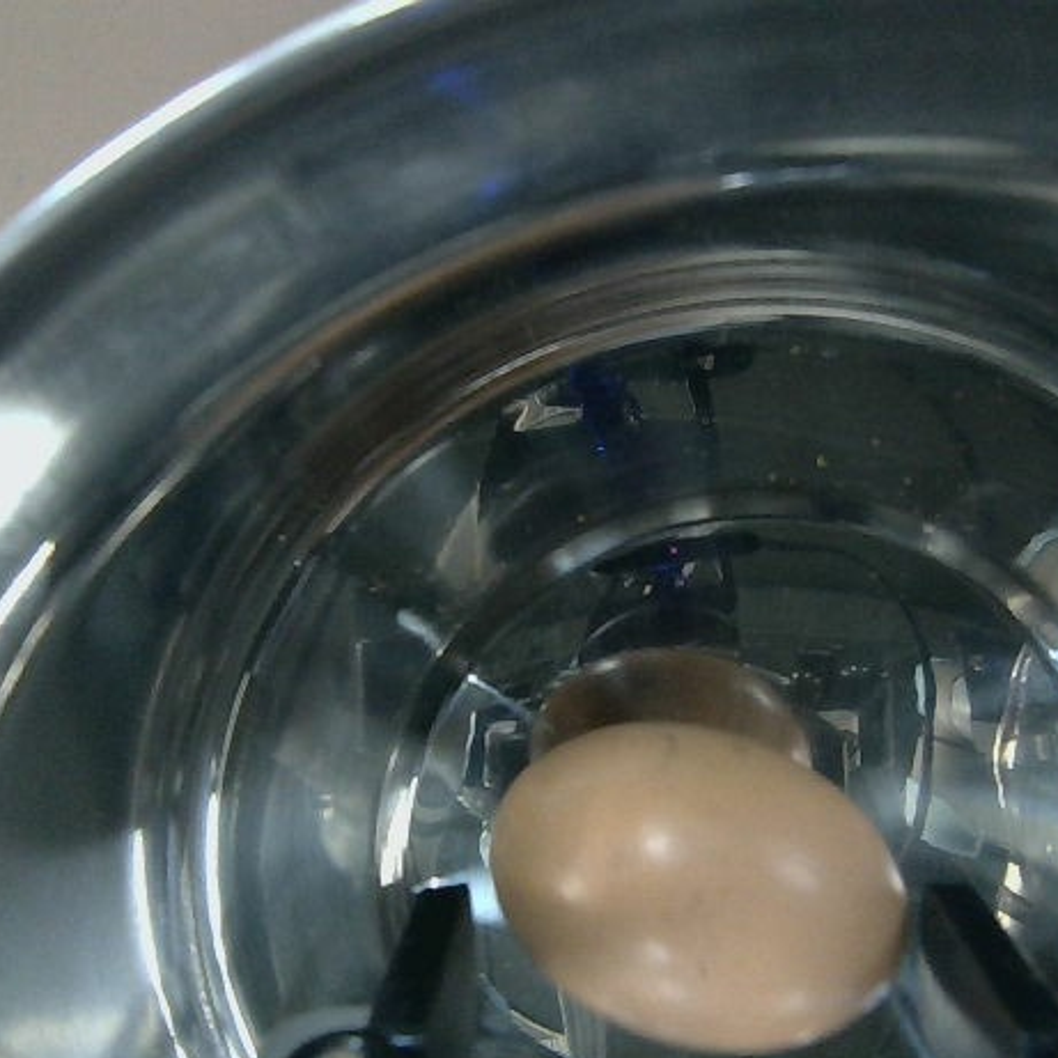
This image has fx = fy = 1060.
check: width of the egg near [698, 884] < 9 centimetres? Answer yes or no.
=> yes
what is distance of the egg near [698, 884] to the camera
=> The egg near [698, 884] sits about 13.3 centimetres away.
